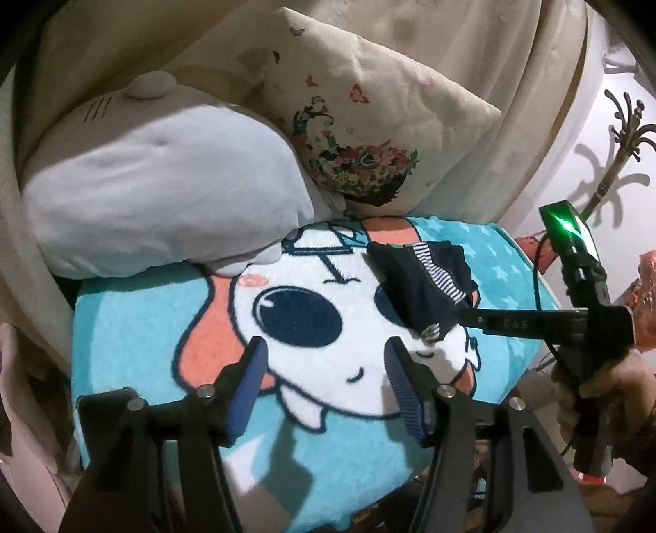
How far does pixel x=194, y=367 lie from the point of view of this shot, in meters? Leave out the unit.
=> 0.213
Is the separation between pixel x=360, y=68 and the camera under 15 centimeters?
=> nope
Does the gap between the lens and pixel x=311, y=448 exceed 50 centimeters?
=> nope
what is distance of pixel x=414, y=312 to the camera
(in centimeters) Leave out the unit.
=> 32.2
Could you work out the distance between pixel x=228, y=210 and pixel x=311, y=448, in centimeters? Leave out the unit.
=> 24.9
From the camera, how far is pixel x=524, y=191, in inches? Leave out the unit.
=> 37.3
